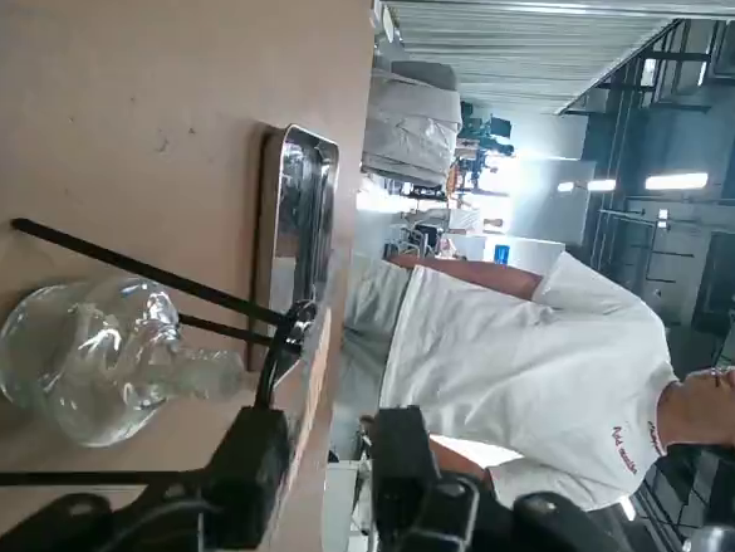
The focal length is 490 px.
[request] How far would I have to move to get from the tripod at pixel (146, 270) to point (6, 216) in a straight line? Reply in plain English.
[reply] Straight line: 6cm.
[request] distance from camera to the tripod at pixel (146, 270)? Reply in plain English.
[reply] I'd estimate 20cm.
[request] Is point (25, 371) at less than 9cm from the camera?
[reply] no
[request] how about point (504, 120), is it farther than 340cm from the camera
[reply] yes
[request] Between point (6, 216) and point (466, 151), which is nearer the lens? Reply in plain English.
[reply] Point (6, 216), it seems.
[request] From where this photo was taken, how far away is point (578, 231)? Reply in plain English.
[reply] Approximately 560cm.
[request] Give me the depth of point (733, 326). Reply in plain English.
[reply] 415cm or so.
[request] Using depth, how far is point (25, 371) from point (578, 231)? Reply in plain English.
[reply] Close to 600cm.
